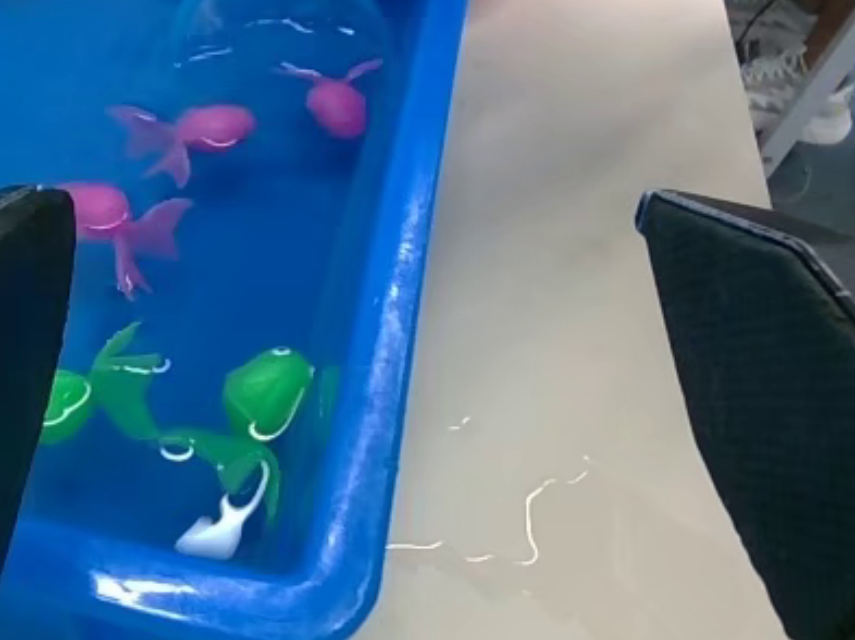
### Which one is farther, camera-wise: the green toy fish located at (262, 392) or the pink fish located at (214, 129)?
Looks like the pink fish.

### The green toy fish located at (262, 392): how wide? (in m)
0.017 m

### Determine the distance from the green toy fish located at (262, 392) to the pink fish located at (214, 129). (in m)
I'd say 0.093 m.

